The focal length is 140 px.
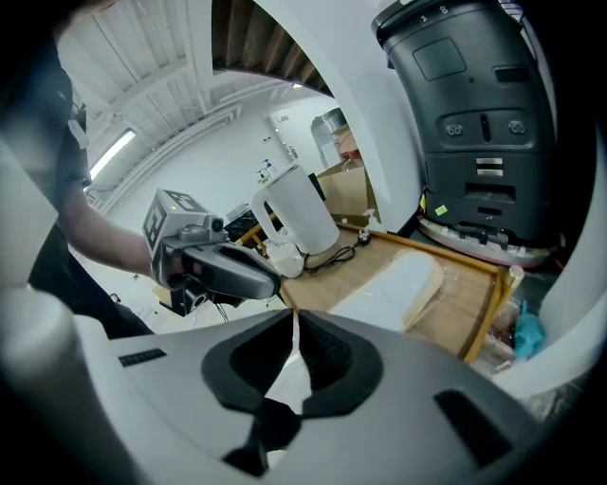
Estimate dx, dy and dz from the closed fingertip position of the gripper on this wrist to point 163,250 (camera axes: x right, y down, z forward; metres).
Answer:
(-0.137, -0.045, 0.016)

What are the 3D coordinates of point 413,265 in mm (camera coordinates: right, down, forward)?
(204, 40, 210)

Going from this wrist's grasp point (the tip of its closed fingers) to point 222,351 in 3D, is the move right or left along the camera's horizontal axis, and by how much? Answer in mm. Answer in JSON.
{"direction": "left", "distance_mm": 24}

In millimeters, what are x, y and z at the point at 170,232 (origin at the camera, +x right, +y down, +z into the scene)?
(-143, -12, 131)

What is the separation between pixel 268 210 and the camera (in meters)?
0.606

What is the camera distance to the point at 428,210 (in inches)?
22.47

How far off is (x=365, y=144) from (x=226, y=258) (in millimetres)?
694

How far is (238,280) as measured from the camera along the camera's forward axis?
0.418 ft

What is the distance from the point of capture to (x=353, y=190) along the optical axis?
73.8cm

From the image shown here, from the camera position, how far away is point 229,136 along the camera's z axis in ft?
7.953

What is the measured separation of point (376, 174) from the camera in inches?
22.91

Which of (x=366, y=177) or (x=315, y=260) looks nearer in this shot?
(x=315, y=260)

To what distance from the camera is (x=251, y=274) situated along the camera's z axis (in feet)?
0.430

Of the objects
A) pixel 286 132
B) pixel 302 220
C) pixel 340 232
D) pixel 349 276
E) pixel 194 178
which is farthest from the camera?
pixel 286 132

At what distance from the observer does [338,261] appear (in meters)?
0.367

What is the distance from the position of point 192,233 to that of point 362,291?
0.267m

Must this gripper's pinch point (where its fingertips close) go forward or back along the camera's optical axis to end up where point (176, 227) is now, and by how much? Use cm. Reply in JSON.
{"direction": "forward", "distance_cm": 3.1}

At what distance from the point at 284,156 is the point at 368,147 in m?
2.870

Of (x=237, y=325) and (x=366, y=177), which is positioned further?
(x=366, y=177)

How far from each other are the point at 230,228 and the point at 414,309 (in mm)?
623

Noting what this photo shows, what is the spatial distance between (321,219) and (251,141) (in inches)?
125.37

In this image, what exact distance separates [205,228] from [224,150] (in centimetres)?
326.1

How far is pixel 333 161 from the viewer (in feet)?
4.158

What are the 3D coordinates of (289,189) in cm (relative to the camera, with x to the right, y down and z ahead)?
(-1.8, -13.6, 35.6)

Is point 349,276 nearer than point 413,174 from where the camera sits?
Yes

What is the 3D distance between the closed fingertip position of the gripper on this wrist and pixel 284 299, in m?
0.273

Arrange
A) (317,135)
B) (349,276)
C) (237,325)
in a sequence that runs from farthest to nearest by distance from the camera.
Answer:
1. (317,135)
2. (349,276)
3. (237,325)
